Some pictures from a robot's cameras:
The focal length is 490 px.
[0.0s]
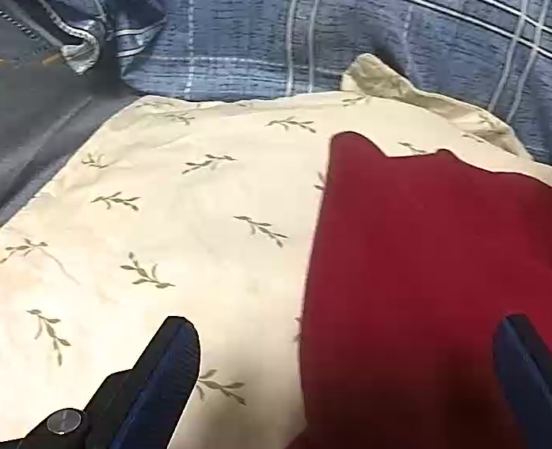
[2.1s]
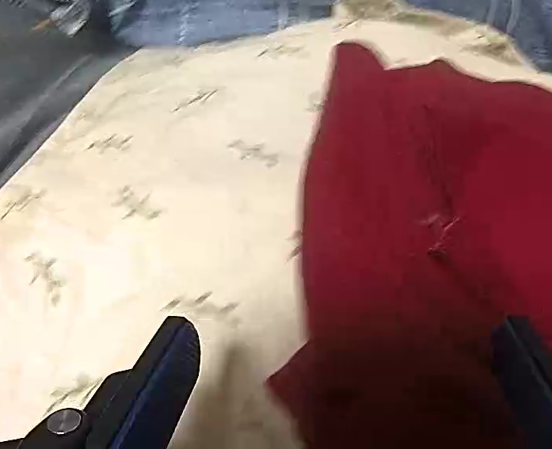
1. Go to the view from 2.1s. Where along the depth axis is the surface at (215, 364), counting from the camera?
6 inches
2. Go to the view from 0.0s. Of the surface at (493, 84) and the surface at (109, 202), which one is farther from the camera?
The surface at (493, 84)
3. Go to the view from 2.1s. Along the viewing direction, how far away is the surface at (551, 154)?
7 inches
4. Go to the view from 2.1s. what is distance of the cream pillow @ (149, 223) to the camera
7 inches
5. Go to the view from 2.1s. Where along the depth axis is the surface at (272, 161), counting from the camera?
8 inches
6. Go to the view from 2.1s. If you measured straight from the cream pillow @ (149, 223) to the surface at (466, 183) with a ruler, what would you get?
5 inches
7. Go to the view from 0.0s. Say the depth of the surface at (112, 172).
9 inches
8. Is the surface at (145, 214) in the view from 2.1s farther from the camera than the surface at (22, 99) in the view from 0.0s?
Nope
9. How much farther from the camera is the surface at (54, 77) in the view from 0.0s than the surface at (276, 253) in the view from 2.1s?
4 inches
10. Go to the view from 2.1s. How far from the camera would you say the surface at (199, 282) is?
6 inches
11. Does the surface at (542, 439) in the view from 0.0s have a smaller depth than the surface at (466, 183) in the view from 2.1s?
Yep
